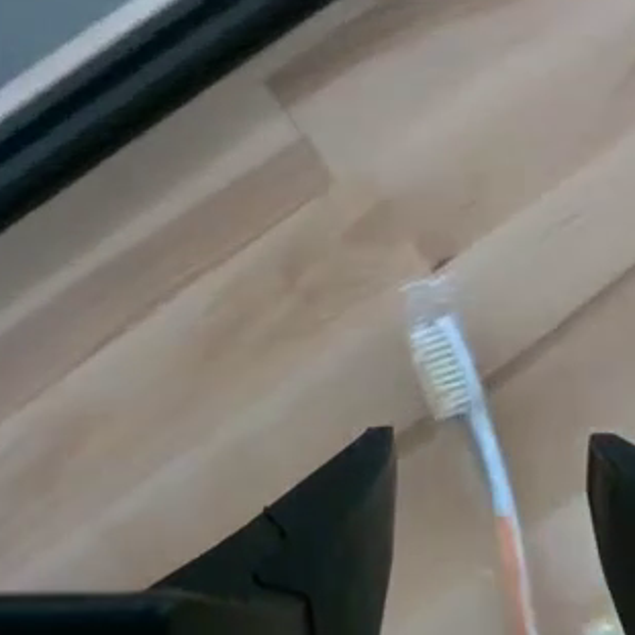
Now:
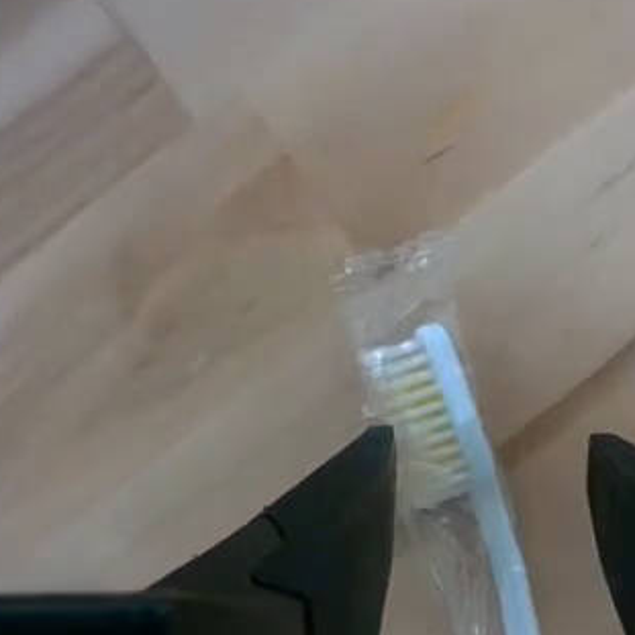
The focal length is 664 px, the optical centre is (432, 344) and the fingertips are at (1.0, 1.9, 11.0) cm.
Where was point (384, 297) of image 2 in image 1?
[424, 297]
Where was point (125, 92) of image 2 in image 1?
[300, 166]
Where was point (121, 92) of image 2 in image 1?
[298, 166]
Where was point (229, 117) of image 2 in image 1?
[357, 179]
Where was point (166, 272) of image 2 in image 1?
[313, 265]
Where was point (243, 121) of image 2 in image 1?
[365, 181]
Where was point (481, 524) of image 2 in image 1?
[475, 429]
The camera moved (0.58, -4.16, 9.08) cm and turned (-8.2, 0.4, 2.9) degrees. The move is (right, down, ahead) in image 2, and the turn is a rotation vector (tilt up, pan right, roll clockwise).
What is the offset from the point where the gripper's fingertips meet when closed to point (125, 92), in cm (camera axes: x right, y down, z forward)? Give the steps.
In image 1: (300, 166)
Lens distortion: small
With the camera's turn undone = (300, 166) rotated by (8.2, -0.4, -2.9) degrees = (277, 67)
Disparity in x = 277 - 125 = 152 px
Pixels from centre = 277 - 432 = -155 px
Depth = (focal length × move right - pixels from centre × move ahead) / disparity = (664 × 0.58 - (-155) × 9.08) / 152 = (385.12 - (-1407.4)) / 152 = 1792.52 / 152 = 11.8 cm
Right of the camera = (x - centre x) × depth / focal length = (125 - 432) × 11.8 / 664 = -5.5 cm
Down from the camera = (y - centre y) × depth / focal length = (92 - 344) × 11.8 / 664 = -4.5 cm
Offset = (right, down, depth) - fingertips = (-5.5, -4.5, 11.8) - (1.0, 1.9, 11.0) = (-6.5, -6.4, 0.8) cm
Between the fingers? no
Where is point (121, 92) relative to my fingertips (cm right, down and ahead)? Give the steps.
In image 1: (298, 166)
Lens distortion: small
With the camera's turn undone = (298, 166) rotated by (8.2, -0.4, -2.9) degrees = (275, 67)
Disparity in x = 275 - 121 = 154 px
Pixels from centre = 275 - 432 = -157 px
Depth = (focal length × move right - pixels from centre × move ahead) / disparity = (664 × 0.58 - (-157) × 9.08) / 154 = (385.12 - (-1425.56)) / 154 = 1810.68 / 154 = 11.8 cm
Right of the camera = (x - centre x) × depth / focal length = (121 - 432) × 11.8 / 664 = -5.5 cm
Down from the camera = (y - centre y) × depth / focal length = (92 - 344) × 11.8 / 664 = -4.5 cm
Offset = (right, down, depth) - fingertips = (-5.5, -4.5, 11.8) - (1.0, 1.9, 11.0) = (-6.5, -6.4, 0.8) cm
Between the fingers? no
